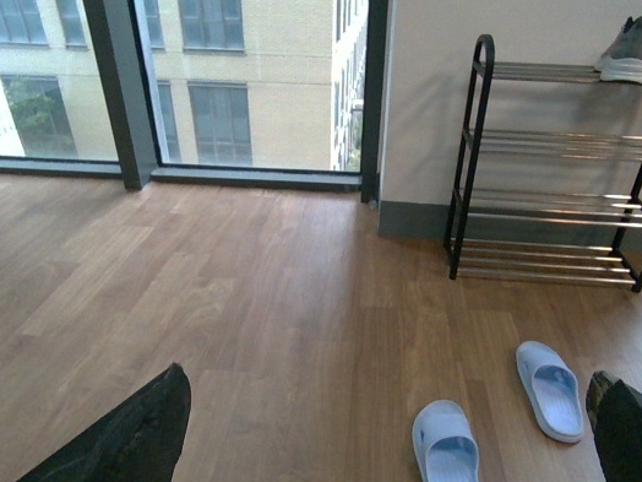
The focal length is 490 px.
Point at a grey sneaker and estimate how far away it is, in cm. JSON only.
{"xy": [625, 60], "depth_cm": 91.6}
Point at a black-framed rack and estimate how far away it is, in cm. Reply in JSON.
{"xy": [598, 265], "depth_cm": 119.7}
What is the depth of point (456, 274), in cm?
115.4
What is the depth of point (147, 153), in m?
1.677
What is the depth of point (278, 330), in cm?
97.4
